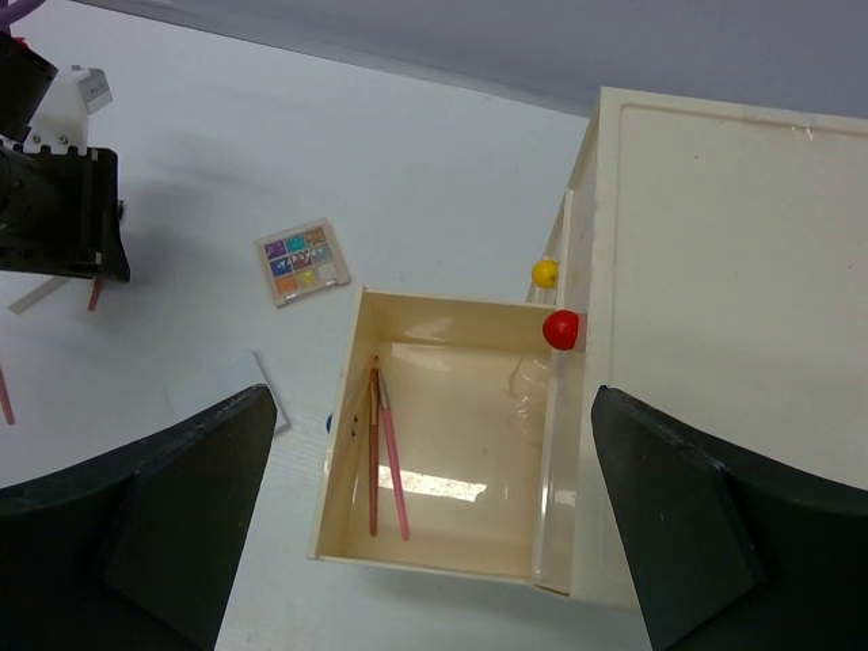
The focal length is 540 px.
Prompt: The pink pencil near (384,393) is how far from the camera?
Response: 14.0 inches

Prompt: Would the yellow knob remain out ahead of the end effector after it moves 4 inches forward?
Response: yep

